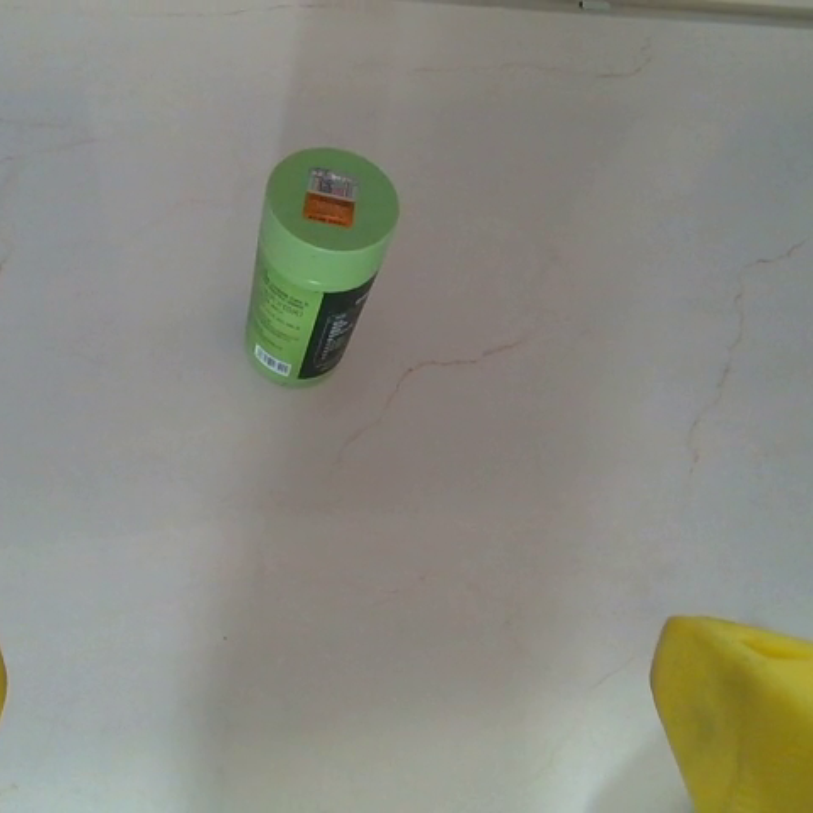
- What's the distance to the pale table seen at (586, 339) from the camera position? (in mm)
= 360
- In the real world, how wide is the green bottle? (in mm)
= 45
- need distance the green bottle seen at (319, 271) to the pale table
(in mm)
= 193
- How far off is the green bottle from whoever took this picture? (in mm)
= 235
